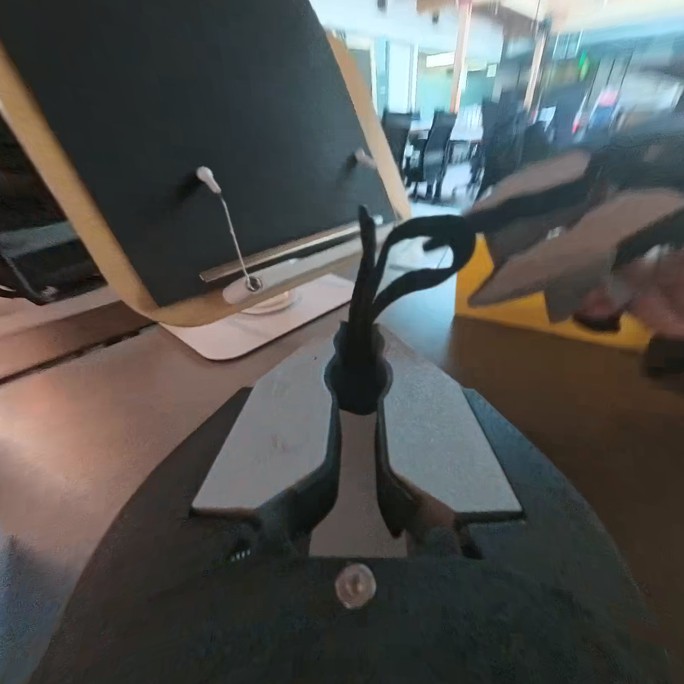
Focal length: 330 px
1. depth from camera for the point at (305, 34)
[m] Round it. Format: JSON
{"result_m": 0.35}
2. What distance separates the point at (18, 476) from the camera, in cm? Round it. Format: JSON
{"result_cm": 23}
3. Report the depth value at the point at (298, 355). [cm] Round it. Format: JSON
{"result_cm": 11}
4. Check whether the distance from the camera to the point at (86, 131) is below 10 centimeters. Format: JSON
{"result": false}
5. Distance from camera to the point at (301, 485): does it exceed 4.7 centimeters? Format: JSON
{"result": true}
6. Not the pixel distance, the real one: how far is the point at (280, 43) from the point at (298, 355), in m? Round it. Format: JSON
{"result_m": 0.36}
